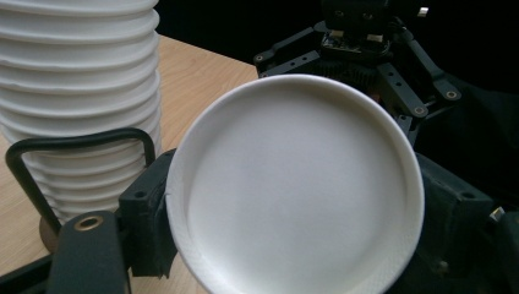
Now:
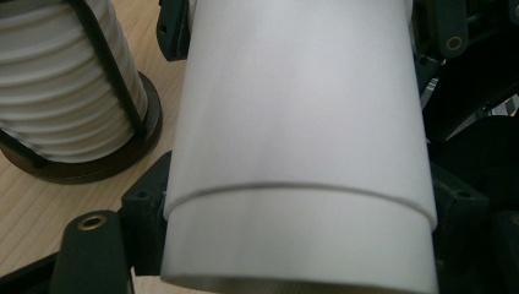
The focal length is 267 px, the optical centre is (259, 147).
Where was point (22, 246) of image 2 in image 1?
out of view
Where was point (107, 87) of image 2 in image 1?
hidden
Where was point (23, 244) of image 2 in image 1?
out of view
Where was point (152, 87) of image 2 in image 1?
hidden
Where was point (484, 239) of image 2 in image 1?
on the gripper
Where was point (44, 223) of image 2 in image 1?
out of view
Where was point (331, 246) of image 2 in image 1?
out of view
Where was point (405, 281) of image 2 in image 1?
out of view
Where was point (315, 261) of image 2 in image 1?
out of view
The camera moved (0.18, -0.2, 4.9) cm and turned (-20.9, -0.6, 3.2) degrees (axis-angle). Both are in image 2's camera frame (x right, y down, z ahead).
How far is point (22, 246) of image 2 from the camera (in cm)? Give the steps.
Same point in image 1: out of view, so can't triangulate
Estimated depth ≈ 16.0 cm
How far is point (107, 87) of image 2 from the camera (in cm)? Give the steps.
Same point in image 1: hidden, so can't triangulate
Estimated depth ≈ 14.6 cm
